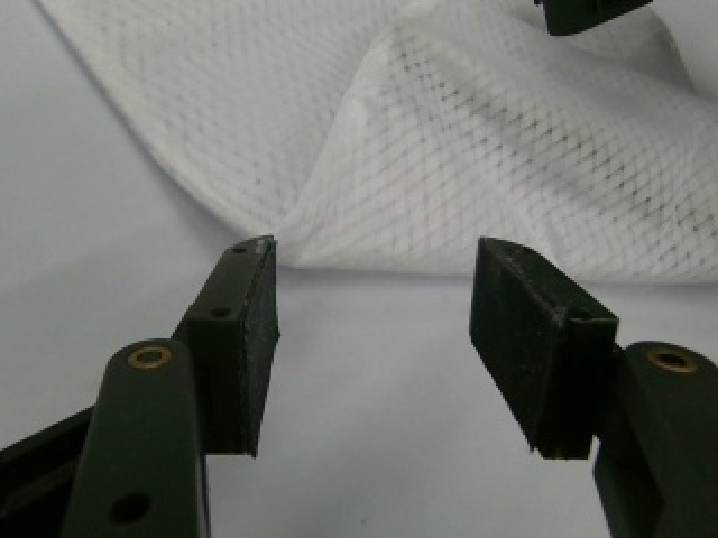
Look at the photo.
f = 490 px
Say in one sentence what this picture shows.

A black two-fingered gripper is open in front of a white, perforated piece of fabric lying on a pale surface.

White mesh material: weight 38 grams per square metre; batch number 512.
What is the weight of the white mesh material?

38 grams per square metre

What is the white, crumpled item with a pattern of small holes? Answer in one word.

Cloth

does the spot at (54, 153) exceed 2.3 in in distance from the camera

Yes

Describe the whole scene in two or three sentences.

Two black gripper fingers reach in from the bottom of the view, with a gap between them. Beyond them, a thin white material with a mesh-like pattern lies folded and wrinkled on a plain, pale surface. Part of another dark object shows at the top edge.

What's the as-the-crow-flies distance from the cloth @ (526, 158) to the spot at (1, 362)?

7.5 in

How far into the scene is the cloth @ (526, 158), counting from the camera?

7.8 in

